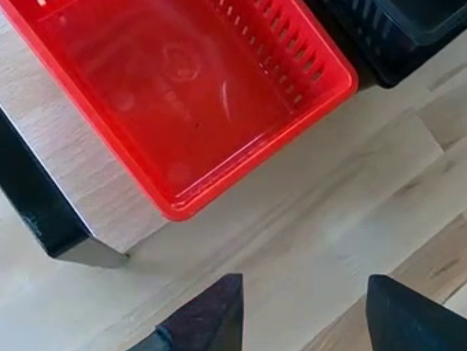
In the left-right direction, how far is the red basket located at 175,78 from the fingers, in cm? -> left by 7.0cm
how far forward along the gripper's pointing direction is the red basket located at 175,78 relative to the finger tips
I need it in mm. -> ~186mm
